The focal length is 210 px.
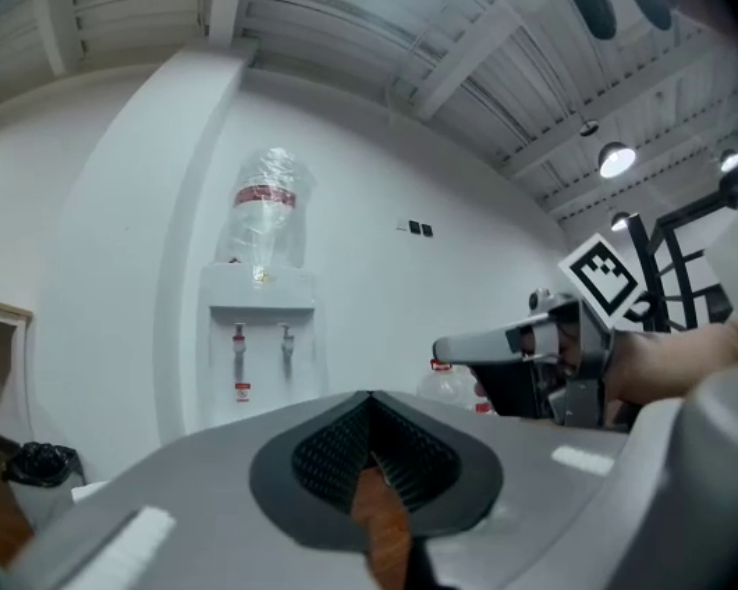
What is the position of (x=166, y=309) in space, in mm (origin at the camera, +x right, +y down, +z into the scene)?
(-674, 53, 527)

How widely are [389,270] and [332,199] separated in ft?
1.81

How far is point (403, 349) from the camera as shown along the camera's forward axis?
3.894ft

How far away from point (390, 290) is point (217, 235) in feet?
3.13

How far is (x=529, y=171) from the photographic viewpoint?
2984 millimetres

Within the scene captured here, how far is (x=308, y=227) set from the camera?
1062 millimetres

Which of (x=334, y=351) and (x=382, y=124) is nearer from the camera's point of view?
(x=334, y=351)

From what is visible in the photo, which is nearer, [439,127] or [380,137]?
[380,137]

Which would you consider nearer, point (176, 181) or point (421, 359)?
point (176, 181)

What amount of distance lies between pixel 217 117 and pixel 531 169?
13.547 ft

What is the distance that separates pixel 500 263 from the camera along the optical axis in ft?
6.63

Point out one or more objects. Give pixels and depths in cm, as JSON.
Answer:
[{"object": "dispenser", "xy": [263, 341], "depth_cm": 46.8}]

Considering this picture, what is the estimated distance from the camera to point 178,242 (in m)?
0.61

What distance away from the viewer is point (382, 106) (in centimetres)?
161.4

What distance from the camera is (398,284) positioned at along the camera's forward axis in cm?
128.2

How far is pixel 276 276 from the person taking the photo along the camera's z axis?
0.48 metres

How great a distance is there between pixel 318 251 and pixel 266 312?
0.65 metres

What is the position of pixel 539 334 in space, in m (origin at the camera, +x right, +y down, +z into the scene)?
(0.138, 0.032, 0.145)
